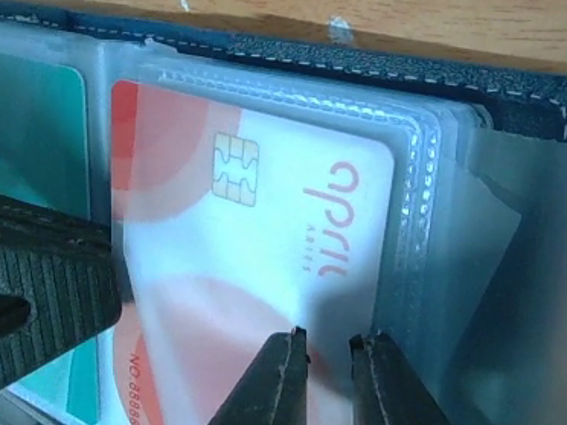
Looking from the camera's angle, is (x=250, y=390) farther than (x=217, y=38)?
No

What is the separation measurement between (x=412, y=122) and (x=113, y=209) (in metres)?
0.064

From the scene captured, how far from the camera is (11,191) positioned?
0.138 meters

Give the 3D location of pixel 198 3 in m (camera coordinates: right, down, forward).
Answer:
(-0.015, -0.038, 0.107)

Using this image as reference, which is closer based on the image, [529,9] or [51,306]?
[529,9]

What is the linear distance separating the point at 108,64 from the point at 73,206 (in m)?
0.033

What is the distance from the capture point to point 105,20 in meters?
0.120

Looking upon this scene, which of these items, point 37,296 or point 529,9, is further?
point 37,296

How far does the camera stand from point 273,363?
0.273 feet

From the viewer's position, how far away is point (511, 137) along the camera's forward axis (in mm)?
79

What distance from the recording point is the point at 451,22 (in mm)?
83

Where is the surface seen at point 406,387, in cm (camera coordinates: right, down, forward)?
(1.5, 2.1, 7.4)

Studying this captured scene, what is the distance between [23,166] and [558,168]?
0.108m

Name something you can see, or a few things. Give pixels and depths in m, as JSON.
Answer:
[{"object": "sleeved pale card", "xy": [255, 233], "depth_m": 0.100}]

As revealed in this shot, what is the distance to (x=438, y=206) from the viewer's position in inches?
3.26

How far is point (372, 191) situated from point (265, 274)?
0.026 metres

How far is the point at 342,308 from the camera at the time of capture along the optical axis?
0.312 feet

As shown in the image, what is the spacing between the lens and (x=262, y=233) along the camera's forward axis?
3.91 inches
